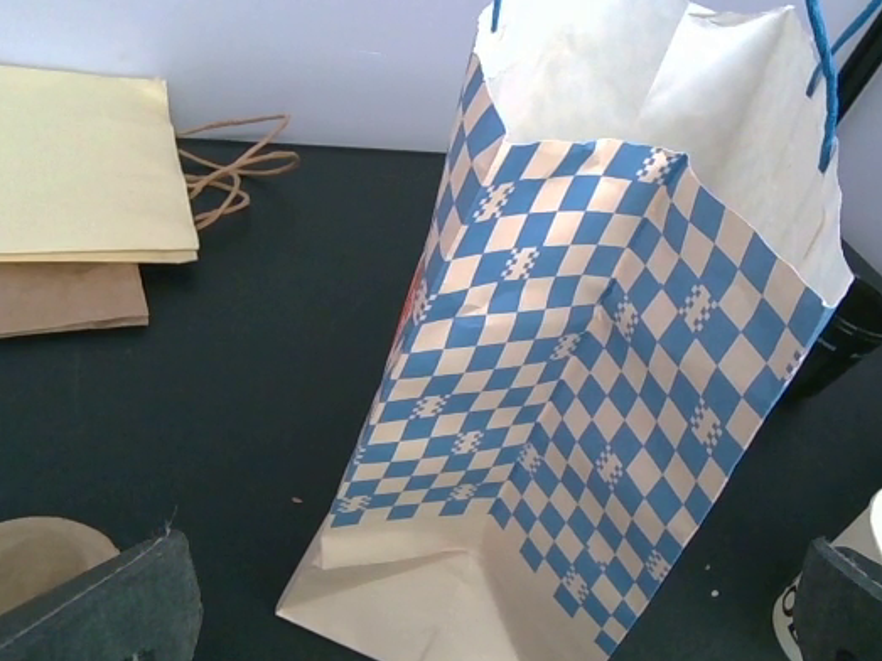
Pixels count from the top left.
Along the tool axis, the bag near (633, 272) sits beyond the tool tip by 13 cm.
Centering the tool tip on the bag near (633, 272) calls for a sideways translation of 4 cm right.
